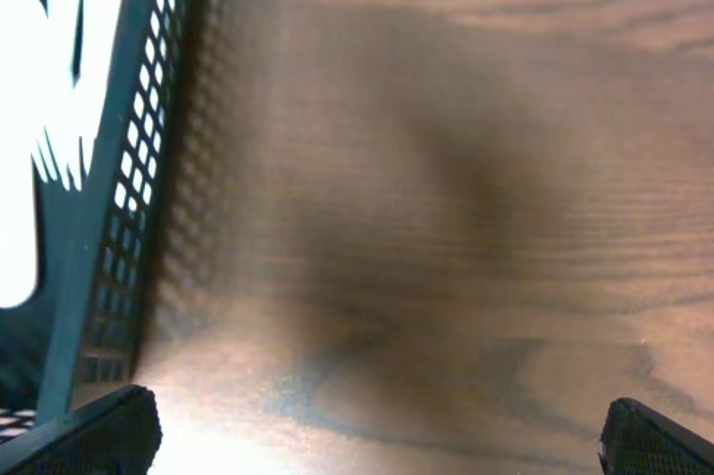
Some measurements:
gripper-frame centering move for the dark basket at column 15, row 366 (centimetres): 15.2 to the left, 5.3 down
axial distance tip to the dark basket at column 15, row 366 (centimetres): 8.7
